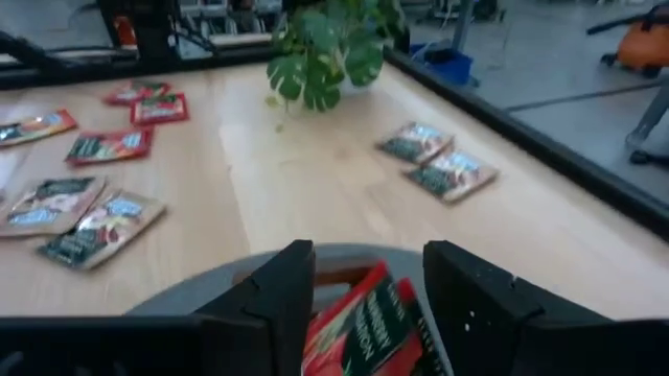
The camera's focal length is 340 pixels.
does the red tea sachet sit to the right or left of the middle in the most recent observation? left
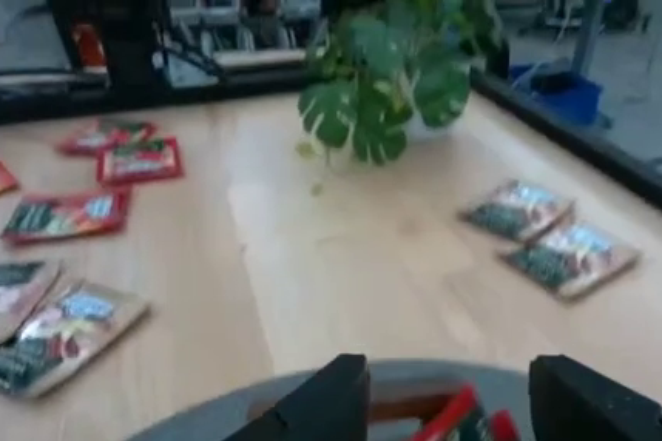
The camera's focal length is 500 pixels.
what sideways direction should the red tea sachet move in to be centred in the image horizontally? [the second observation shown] right
